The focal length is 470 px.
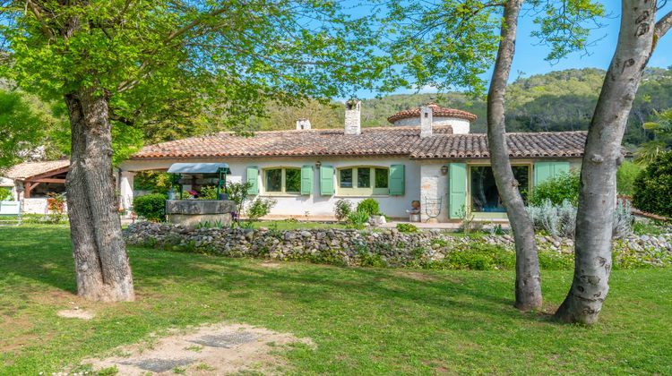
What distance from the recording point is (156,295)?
582cm

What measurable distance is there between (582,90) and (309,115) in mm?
25406

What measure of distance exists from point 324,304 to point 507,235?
5694 millimetres

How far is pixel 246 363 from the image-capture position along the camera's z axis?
3557 mm

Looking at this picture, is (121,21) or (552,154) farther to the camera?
(552,154)

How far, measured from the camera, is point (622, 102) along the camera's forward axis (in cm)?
428

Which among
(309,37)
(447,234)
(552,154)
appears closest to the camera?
(309,37)

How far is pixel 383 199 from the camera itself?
17078mm

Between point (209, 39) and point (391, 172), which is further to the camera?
point (391, 172)

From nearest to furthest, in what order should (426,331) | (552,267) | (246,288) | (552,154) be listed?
(426,331) → (246,288) → (552,267) → (552,154)

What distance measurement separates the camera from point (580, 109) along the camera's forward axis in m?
39.9

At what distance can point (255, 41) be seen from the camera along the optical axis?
18.9ft

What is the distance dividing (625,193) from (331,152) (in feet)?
49.4

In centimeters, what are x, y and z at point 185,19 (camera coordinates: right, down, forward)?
(-166, -187, 518)

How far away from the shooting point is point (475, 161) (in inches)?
602

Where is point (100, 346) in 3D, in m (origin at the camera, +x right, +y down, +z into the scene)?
(-1.94, 1.31, 3.86)

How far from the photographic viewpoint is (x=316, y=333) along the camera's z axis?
14.3 feet

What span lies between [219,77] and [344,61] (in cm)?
157

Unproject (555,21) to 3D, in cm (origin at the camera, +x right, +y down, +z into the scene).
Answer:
(299, -226, 636)

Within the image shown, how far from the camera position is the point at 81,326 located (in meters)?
4.47

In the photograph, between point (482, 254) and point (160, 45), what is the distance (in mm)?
6532

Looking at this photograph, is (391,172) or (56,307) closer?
(56,307)

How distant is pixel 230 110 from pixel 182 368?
380cm
